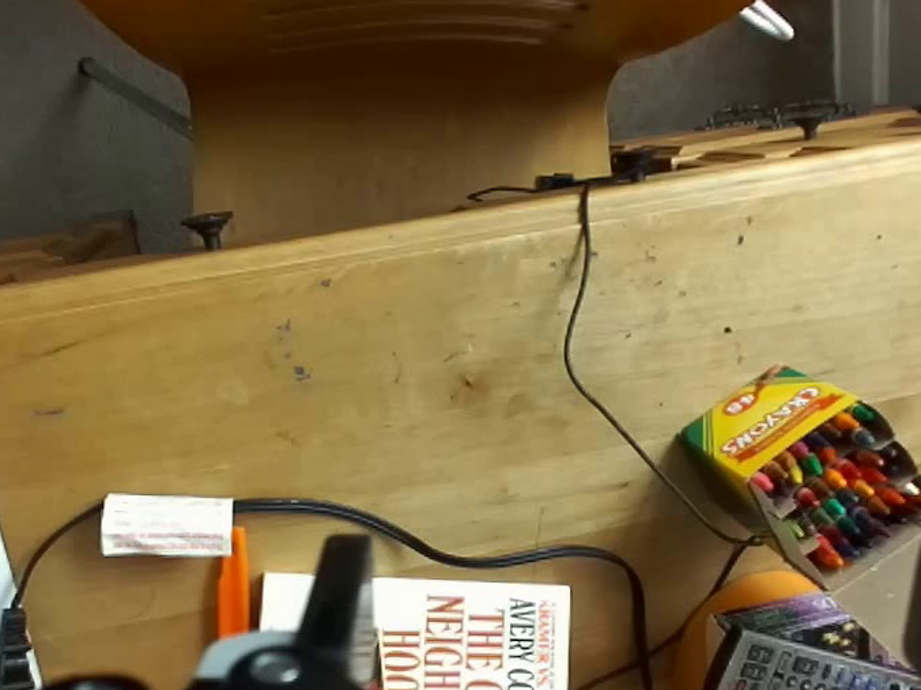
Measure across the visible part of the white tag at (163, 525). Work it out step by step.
Actual size ≈ 6.7 cm
Opposite edges: (101, 525), (230, 526)
Size in the image = √((230 - 101)² + (526 - 525)²) = 129 px
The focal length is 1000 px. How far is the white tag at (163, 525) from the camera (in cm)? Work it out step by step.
Distance = focal length × actual size / size in the image = 1000 × 6.7 / 129 = 51.9 cm
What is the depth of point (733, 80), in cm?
133.7
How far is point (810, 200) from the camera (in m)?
0.554
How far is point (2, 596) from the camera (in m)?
0.538
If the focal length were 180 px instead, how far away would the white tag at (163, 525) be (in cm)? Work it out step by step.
Distance = focal length × actual size / size in the image = 180 × 6.7 / 129 = 9.3 cm
